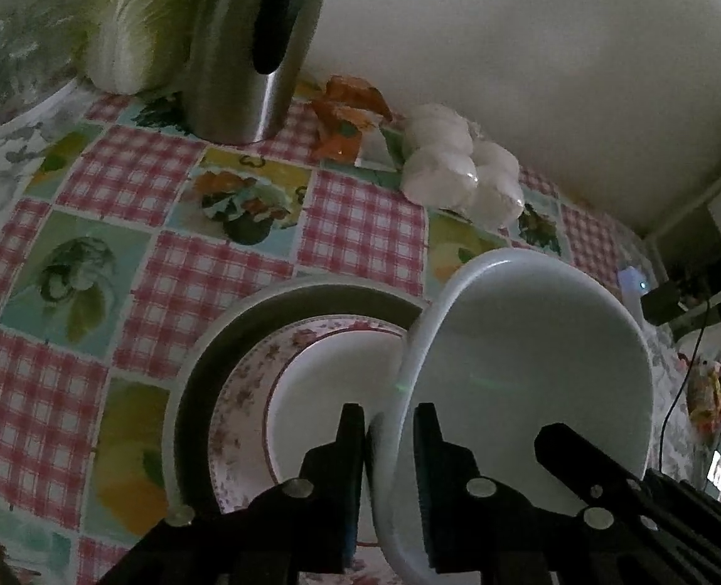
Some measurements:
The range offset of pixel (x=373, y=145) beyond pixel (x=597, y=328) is 26.5 cm.
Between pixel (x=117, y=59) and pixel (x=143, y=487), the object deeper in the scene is pixel (x=117, y=59).
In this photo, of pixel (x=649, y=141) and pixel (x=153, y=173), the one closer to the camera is pixel (x=153, y=173).
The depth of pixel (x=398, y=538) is 8.2 cm.
